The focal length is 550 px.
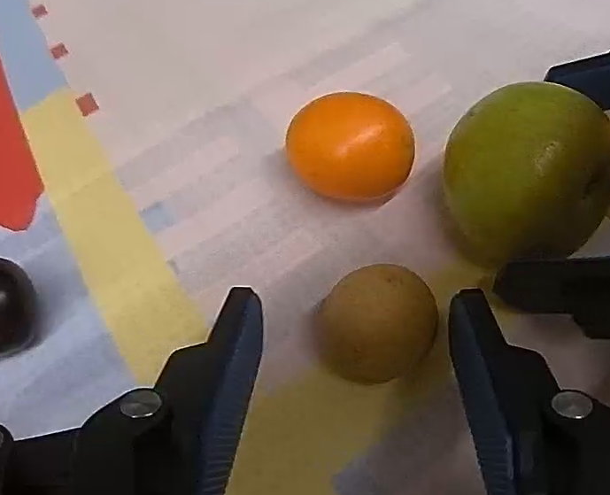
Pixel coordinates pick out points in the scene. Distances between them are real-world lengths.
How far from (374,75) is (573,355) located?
12.3cm

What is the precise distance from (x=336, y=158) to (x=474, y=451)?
0.278 ft

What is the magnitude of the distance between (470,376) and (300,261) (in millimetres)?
68

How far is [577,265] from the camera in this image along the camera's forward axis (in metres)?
0.110

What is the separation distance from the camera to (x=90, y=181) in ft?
0.587

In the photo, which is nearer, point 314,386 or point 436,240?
point 314,386

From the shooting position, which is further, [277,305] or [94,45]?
[94,45]

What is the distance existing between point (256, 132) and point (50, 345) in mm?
99

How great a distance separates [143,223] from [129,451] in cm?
10.5

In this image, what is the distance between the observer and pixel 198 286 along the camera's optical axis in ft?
0.505

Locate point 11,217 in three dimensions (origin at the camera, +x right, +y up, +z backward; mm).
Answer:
(-104, 7, -173)

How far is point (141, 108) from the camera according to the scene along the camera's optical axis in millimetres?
196

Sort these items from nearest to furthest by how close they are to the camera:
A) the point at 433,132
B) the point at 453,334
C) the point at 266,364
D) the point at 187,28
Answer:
the point at 453,334 → the point at 266,364 → the point at 433,132 → the point at 187,28

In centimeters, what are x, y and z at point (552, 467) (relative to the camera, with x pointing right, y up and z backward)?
(3.5, -3.3, -6.9)

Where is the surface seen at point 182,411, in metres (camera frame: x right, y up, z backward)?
(-0.020, -0.027, -0.085)

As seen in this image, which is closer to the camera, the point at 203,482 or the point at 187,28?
the point at 203,482

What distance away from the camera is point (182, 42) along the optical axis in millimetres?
218

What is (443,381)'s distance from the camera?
0.435ft

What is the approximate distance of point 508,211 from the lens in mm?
121

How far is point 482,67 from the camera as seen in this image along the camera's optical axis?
0.195 meters

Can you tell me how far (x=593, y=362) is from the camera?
130 millimetres

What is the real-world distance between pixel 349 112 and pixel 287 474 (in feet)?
0.318

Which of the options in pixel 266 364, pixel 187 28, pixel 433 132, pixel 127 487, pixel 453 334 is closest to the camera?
pixel 127 487
